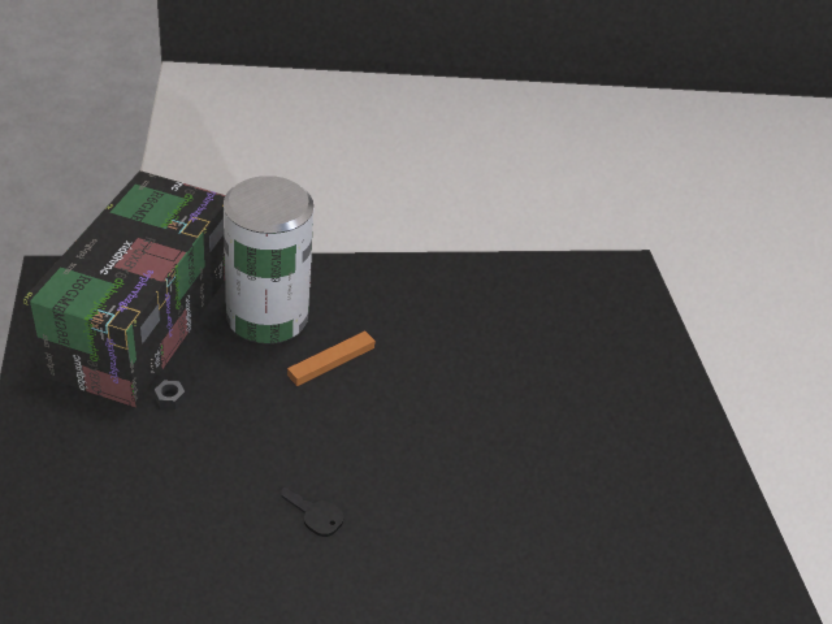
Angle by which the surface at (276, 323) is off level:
90°
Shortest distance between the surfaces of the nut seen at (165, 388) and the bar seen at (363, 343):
3 in
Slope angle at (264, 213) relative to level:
0°
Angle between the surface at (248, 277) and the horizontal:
90°
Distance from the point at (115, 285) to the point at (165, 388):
3 in
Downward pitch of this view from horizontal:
44°
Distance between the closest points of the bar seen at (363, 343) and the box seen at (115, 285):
4 in
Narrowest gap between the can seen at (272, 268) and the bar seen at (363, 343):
1 in
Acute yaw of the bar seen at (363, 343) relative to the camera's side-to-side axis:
39°
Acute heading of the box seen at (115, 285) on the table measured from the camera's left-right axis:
73°
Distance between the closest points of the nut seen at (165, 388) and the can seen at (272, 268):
3 in
